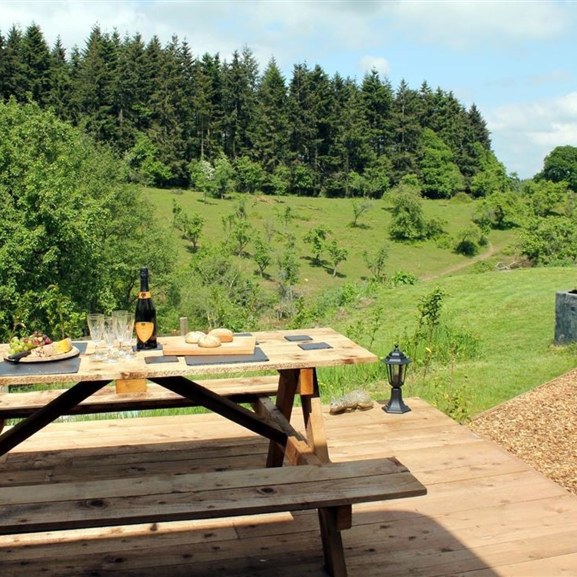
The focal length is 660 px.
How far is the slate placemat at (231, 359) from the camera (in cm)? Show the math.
Edges: (185, 360), (264, 353)
Actual size ~ 29.9 cm
Size in the image = sqrt((264 - 185)**2 + (360 - 353)**2) = 79 px
Depth = focal length * actual size / size in the image = 660 * 29.9 / 79 = 249.8 cm
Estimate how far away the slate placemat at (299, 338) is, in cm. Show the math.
Edges: (284, 339), (311, 338)
Actual size ~ 12.3 cm
Size in the image = sqrt((311 - 284)**2 + (339 - 338)**2) = 27 px
Depth = focal length * actual size / size in the image = 660 * 12.3 / 27 = 300.7 cm
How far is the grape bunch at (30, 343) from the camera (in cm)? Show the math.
Edges: (8, 353), (52, 341)
Actual size ~ 17.4 cm
Size in the image = sqrt((52 - 8)**2 + (353 - 341)**2) = 46 px
Depth = focal length * actual size / size in the image = 660 * 17.4 / 46 = 249.7 cm
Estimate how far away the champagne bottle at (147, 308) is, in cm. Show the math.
Edges: (144, 267), (146, 350)
Actual size ~ 33.3 cm
Size in the image = sqrt((146 - 144)**2 + (350 - 267)**2) = 83 px
Depth = focal length * actual size / size in the image = 660 * 33.3 / 83 = 264.8 cm
